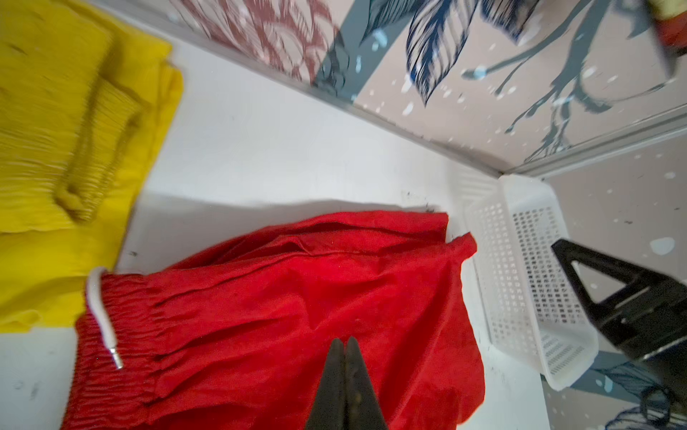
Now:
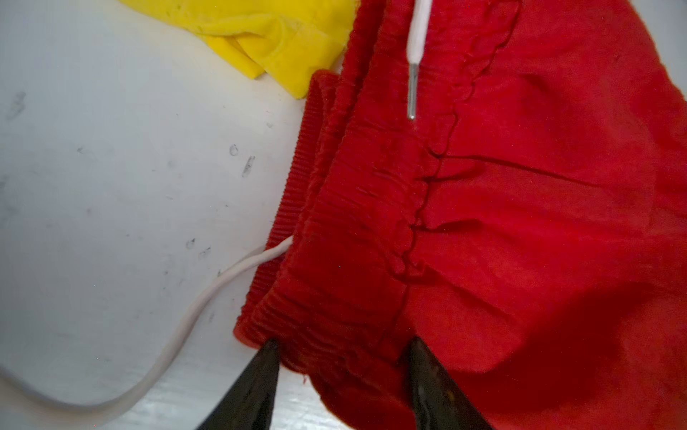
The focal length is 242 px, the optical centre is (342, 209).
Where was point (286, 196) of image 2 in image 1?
[66, 405]
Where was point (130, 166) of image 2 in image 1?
out of view
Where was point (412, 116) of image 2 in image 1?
[121, 365]
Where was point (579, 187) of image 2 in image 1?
[260, 330]
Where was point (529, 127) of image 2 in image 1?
[213, 322]
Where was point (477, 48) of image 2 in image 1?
[156, 316]
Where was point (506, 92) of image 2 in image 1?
[189, 318]
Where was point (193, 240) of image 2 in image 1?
out of view
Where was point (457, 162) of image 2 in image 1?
[173, 355]
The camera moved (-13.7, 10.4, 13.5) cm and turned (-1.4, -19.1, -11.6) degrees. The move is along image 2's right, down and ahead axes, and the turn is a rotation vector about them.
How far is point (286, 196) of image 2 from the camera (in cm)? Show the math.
Same point in image 1: (66, 405)
Lens distortion: small, but non-square pixels can throw off triangulation
Depth ≈ 11.9 cm
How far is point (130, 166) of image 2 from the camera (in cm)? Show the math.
Same point in image 1: out of view, so can't triangulate
Depth ≈ 11.4 cm
